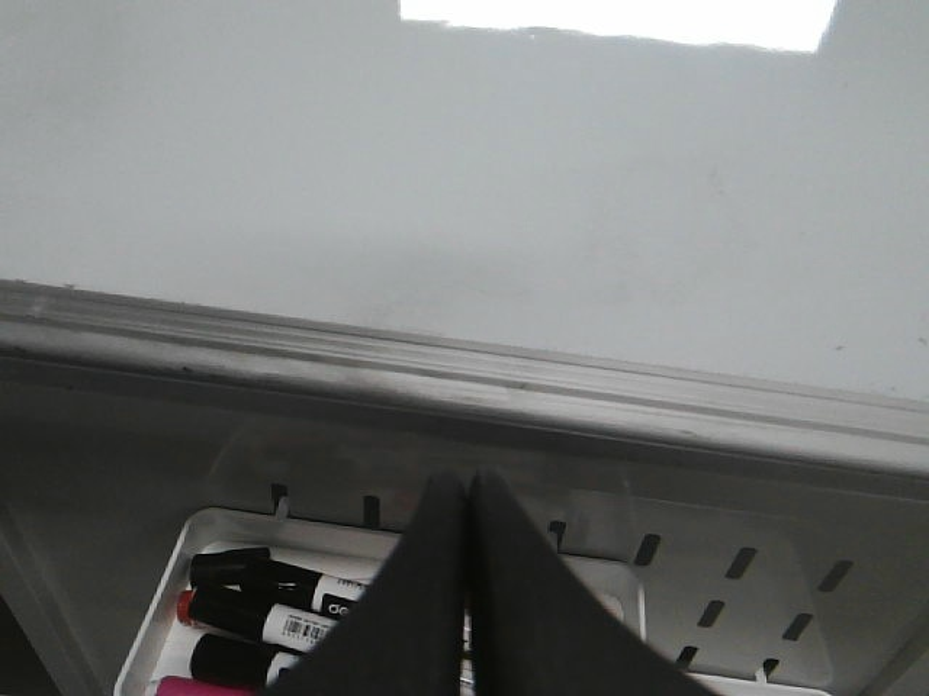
To line the gripper up with the marker seen at (253, 616), it needs to move 0.08 metres left.
In the pointing direction, the distance still to close between the jaws and the marker seen at (253, 616) is 0.13 metres.
